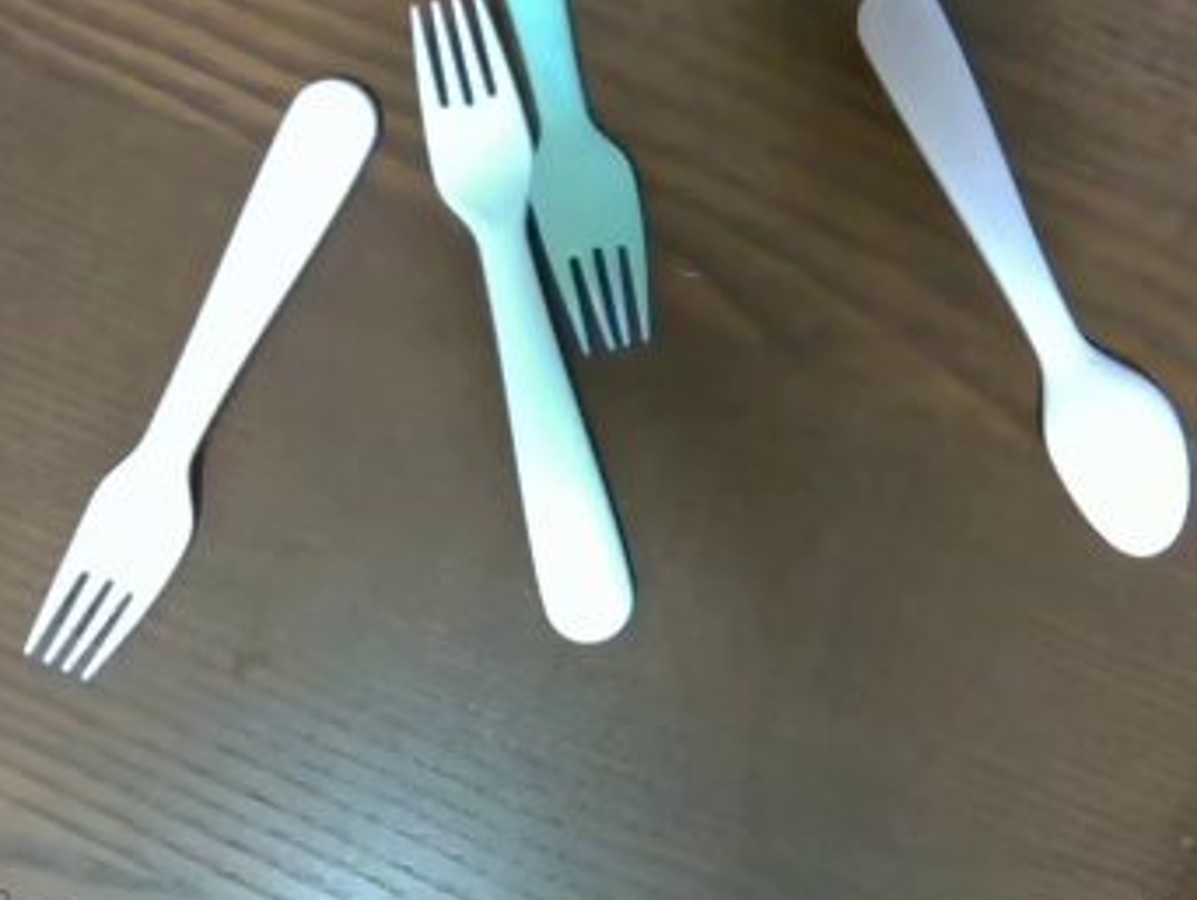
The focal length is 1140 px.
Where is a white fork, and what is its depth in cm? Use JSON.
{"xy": [134, 534], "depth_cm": 28.4}
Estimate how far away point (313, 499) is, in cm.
28.7
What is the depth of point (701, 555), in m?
0.289
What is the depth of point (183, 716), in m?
0.286
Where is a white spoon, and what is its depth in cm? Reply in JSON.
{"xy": [1107, 411], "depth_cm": 28.6}
